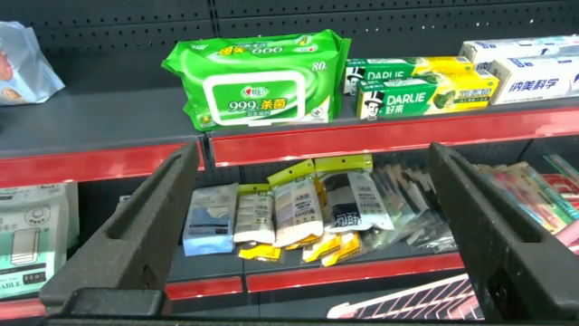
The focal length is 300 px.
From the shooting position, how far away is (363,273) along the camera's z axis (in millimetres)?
892

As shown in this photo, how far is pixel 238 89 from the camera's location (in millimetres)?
356

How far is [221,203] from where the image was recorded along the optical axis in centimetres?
80.8

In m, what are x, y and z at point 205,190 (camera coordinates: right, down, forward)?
(-0.235, 0.076, 0.844)

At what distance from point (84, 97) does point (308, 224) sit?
57.4cm

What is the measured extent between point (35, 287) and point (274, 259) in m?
0.54

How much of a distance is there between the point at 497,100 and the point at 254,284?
659mm

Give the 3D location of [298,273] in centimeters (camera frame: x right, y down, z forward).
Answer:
(2.6, 30.3, 81.8)

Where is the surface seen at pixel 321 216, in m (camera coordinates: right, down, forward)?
(0.089, 0.143, 0.800)

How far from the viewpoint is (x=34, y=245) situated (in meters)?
0.68

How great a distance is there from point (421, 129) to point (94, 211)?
852mm

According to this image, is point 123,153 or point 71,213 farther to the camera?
point 71,213

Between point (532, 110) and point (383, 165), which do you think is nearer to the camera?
point (532, 110)

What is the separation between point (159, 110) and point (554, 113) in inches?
23.87

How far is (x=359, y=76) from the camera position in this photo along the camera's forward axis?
0.45 m

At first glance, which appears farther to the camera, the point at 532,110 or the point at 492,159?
the point at 492,159

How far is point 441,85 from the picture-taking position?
1.346 ft

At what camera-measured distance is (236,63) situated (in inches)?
13.39

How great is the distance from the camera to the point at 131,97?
0.48 m

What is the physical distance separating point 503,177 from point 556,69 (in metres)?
0.60

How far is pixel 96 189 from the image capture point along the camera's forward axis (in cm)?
85.5
